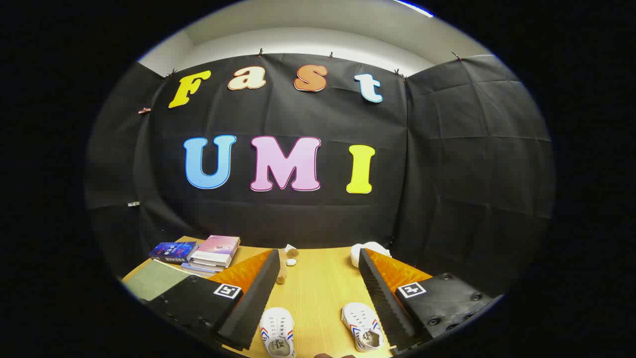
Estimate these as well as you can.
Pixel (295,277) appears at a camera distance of 51.2 centimetres.
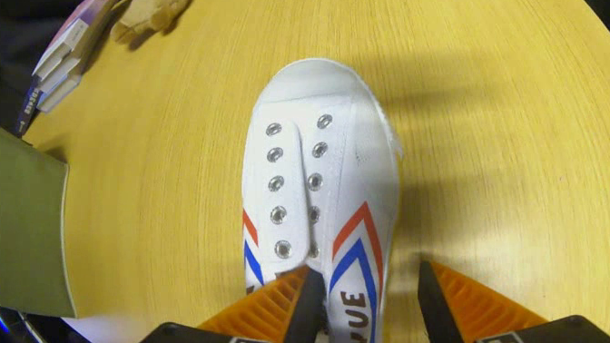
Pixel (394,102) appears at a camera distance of 19.3 centimetres.
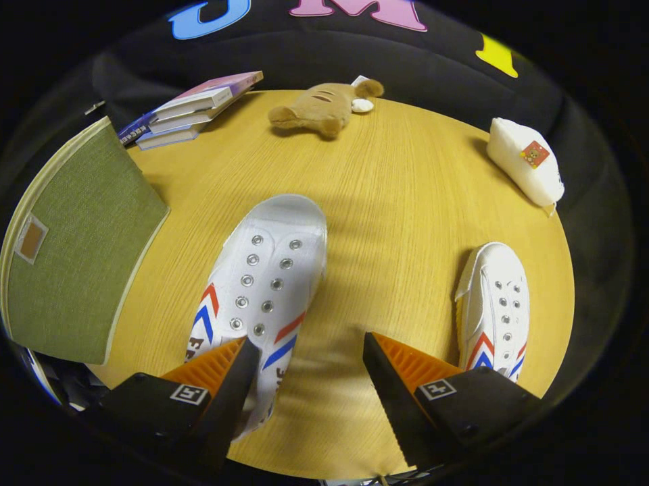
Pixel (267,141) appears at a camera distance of 32.7 centimetres.
